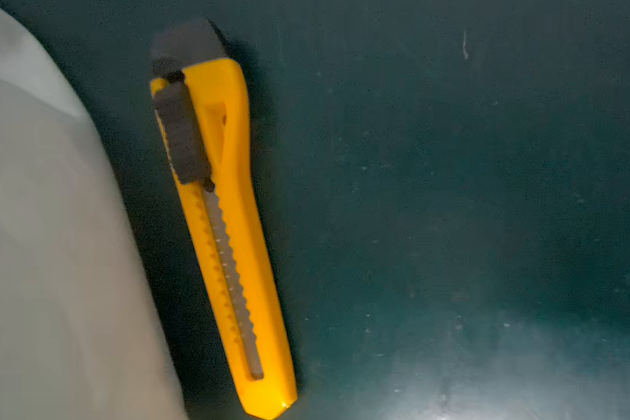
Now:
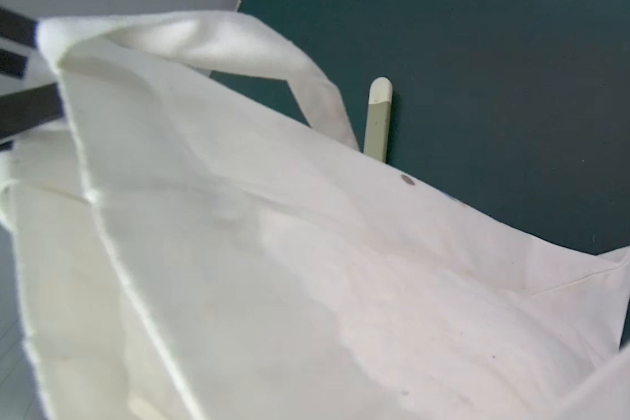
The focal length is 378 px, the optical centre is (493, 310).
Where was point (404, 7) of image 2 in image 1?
out of view
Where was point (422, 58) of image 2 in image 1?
out of view
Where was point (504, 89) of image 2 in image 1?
out of view
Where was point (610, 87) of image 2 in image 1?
out of view
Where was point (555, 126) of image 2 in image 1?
out of view
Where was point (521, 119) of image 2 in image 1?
out of view
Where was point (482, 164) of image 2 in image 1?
out of view
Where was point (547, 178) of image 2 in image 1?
out of view
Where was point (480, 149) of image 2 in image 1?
out of view
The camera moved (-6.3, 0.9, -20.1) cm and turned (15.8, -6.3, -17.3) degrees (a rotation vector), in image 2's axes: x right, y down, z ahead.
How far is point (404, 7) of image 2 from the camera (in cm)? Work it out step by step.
In image 1: out of view, so can't triangulate
Depth ≈ 49.0 cm
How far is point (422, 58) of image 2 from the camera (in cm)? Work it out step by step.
In image 1: out of view, so can't triangulate
Depth ≈ 46.5 cm
